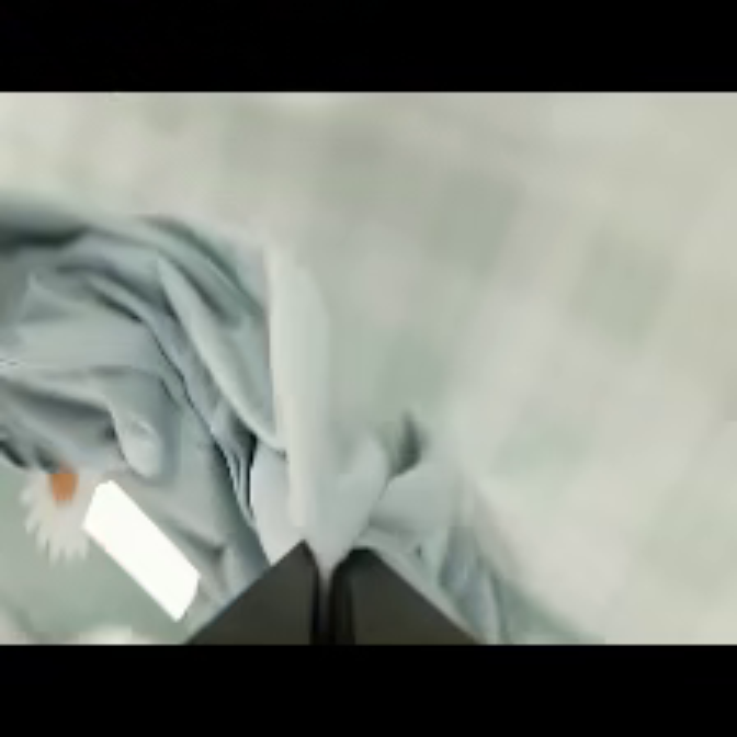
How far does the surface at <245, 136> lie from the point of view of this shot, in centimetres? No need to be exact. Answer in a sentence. The surface at <245, 136> lies at roughly 45 centimetres from the camera.
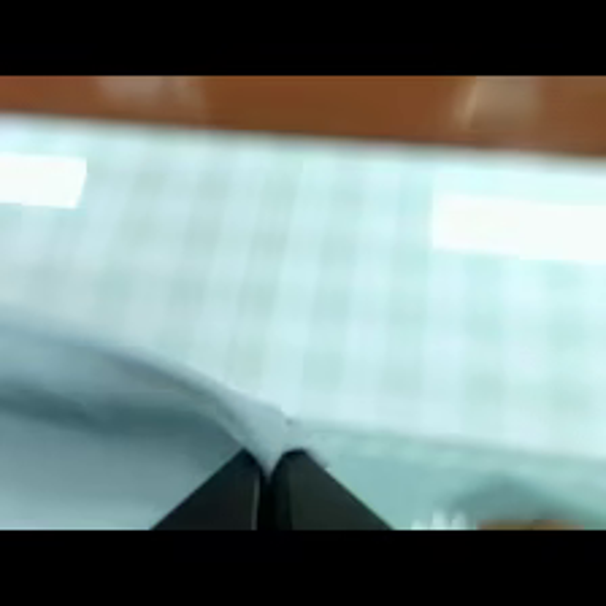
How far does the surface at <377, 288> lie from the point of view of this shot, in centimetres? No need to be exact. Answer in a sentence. The surface at <377, 288> lies at roughly 69 centimetres from the camera.
